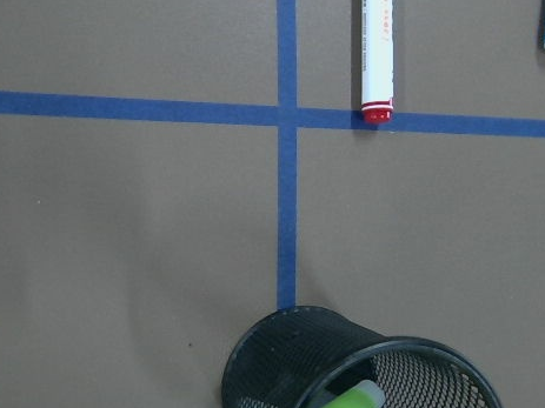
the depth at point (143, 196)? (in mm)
255 millimeters

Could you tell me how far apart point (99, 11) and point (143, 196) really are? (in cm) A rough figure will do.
9 centimeters

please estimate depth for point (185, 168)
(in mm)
261 millimeters

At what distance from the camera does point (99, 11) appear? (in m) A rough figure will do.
0.25 meters

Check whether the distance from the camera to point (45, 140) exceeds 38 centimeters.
no

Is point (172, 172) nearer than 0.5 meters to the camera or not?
yes

